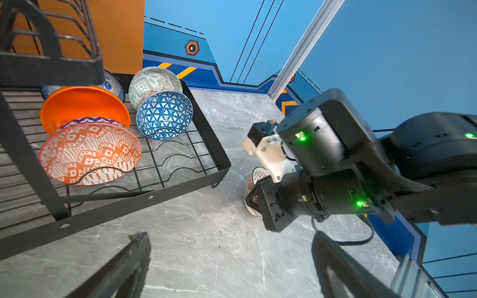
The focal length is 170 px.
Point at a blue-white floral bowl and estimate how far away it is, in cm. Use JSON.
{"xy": [164, 114], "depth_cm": 39.7}
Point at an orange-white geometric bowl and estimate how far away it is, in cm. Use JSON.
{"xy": [83, 151], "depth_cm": 27.6}
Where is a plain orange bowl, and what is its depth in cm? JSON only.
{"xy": [73, 102], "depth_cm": 26.4}
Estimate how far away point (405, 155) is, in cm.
15.0
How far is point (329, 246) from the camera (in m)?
0.08
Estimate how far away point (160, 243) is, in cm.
27.6
